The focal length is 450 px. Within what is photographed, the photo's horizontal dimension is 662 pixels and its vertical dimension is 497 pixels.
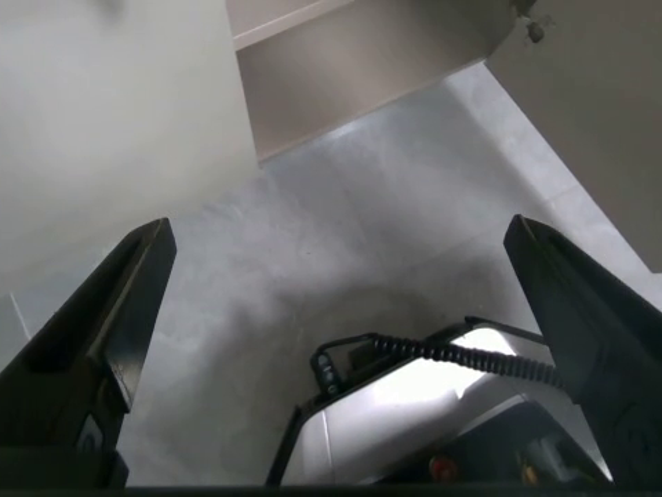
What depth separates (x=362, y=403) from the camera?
49.6 centimetres

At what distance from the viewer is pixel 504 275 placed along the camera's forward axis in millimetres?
791

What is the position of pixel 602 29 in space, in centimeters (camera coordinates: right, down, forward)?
(30.7, -24.8, 52.5)

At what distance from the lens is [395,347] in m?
0.511

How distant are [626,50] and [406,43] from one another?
0.287m

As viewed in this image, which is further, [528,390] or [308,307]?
[308,307]

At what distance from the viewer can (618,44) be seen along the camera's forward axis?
52.0cm

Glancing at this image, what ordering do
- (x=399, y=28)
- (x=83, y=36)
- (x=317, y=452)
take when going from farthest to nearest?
1. (x=399, y=28)
2. (x=317, y=452)
3. (x=83, y=36)

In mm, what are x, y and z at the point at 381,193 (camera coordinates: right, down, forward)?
(85, -93, 779)

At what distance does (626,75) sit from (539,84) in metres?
0.126

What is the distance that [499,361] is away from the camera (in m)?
0.505

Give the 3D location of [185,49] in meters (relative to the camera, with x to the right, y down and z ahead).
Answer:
(-0.097, -0.133, 0.297)

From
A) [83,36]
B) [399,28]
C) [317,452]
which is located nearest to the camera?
[83,36]

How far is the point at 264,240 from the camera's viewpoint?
0.739m

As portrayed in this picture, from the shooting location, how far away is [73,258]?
637 millimetres

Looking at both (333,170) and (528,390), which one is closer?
(528,390)

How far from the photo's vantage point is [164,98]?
343mm

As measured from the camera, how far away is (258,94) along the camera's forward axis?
2.110ft

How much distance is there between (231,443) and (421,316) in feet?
1.225

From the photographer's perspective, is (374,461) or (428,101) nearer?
(374,461)

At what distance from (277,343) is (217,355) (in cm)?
9.9

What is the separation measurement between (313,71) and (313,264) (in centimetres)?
29.8

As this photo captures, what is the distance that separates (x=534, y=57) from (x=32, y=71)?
1.980 ft
